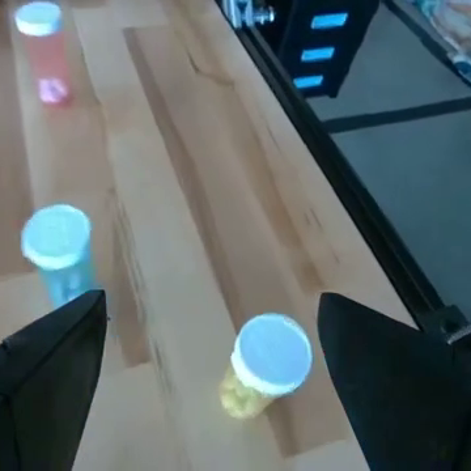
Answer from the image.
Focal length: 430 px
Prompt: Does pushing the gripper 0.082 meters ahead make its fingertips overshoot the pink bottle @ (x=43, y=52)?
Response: no

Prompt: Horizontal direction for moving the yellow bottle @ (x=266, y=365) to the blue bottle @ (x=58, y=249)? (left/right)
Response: left

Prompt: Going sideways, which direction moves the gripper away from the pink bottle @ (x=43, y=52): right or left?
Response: right

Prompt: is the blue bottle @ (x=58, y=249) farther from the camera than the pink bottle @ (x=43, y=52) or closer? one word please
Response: closer

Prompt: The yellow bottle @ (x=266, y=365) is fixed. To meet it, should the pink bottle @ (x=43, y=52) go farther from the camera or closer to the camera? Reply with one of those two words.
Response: closer

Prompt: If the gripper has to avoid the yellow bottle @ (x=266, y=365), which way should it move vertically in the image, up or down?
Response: up

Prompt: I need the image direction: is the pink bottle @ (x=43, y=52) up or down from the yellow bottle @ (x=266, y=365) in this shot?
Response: up

